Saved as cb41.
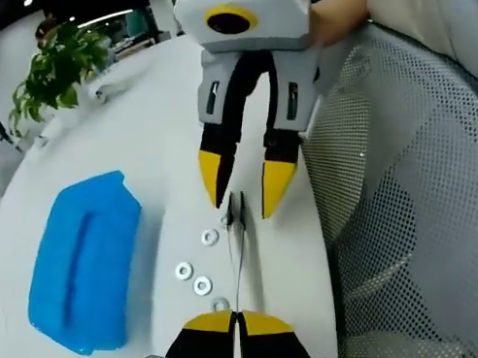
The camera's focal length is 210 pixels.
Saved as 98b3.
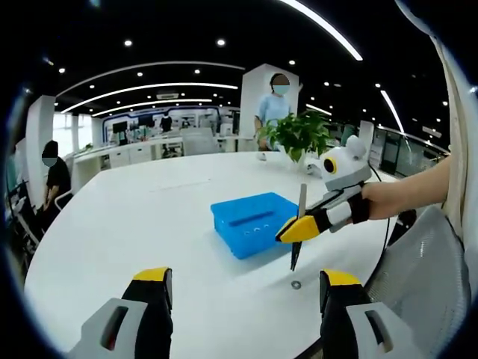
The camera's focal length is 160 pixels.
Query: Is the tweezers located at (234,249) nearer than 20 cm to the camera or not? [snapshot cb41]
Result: yes
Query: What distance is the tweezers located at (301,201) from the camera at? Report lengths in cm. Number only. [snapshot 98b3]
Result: 20.0
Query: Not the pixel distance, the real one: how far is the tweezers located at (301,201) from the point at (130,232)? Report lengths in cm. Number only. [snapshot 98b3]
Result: 35.1
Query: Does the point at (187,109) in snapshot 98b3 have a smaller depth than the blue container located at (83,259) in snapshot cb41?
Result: no
